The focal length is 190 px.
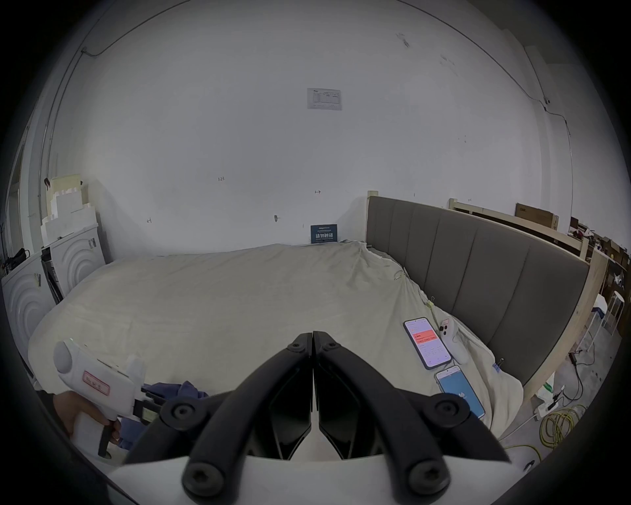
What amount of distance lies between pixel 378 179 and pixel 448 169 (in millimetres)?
710

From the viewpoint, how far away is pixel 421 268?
0.61 meters

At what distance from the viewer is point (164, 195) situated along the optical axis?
3.203ft

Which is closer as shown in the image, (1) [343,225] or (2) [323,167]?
(2) [323,167]

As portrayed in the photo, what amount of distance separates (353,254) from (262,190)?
0.68 meters

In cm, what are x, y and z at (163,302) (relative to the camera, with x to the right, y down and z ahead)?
(-58.3, 19.0, 54.5)

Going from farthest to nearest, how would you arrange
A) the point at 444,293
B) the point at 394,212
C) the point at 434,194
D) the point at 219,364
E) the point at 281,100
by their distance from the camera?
the point at 434,194
the point at 281,100
the point at 394,212
the point at 444,293
the point at 219,364

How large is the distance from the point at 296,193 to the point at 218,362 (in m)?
1.01

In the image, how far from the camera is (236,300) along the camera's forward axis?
0.60m

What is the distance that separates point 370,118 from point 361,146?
228 mm

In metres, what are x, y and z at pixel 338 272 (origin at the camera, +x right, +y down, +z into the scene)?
(0.098, 0.081, 0.779)

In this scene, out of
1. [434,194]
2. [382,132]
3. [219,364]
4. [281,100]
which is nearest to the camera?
[219,364]

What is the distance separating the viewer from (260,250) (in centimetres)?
110.3

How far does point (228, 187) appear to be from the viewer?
1.05 meters

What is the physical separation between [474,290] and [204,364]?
2.335ft

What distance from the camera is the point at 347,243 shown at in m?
1.16

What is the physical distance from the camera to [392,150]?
111.0 cm

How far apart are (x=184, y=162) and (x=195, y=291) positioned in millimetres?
895

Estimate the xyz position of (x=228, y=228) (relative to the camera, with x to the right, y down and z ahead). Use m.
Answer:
(-0.569, -0.160, 1.133)

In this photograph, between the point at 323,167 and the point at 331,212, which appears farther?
the point at 331,212

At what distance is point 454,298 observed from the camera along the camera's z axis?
44.5 centimetres

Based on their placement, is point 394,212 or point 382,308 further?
point 394,212

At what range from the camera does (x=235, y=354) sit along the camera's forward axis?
0.39 metres
